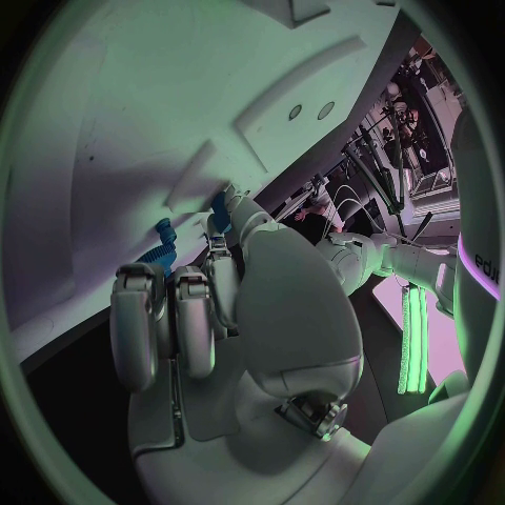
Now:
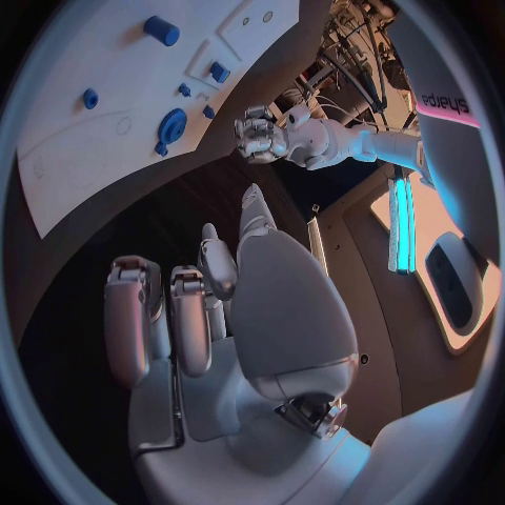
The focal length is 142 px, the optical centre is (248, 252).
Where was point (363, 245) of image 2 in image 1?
[364, 335]
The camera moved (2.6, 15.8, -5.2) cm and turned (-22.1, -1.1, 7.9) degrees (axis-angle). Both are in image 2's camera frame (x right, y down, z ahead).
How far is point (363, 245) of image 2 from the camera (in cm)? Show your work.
Same point in image 1: (364, 335)
Lens distortion: too large to triangulate
Estimated depth ~ 152.3 cm
